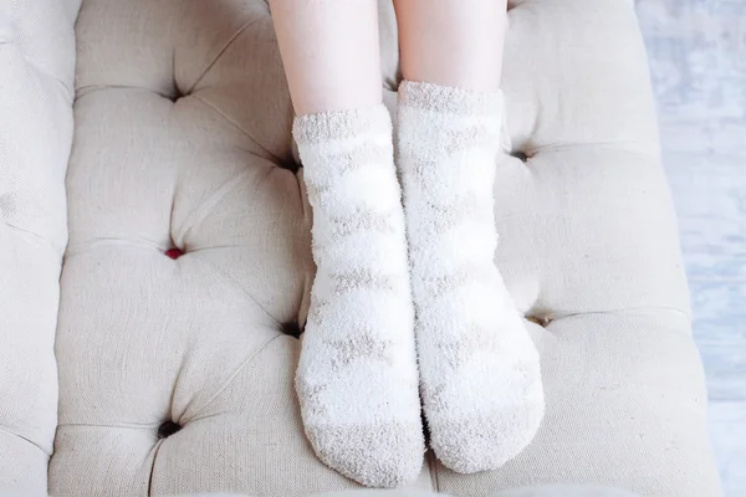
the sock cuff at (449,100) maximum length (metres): 0.089
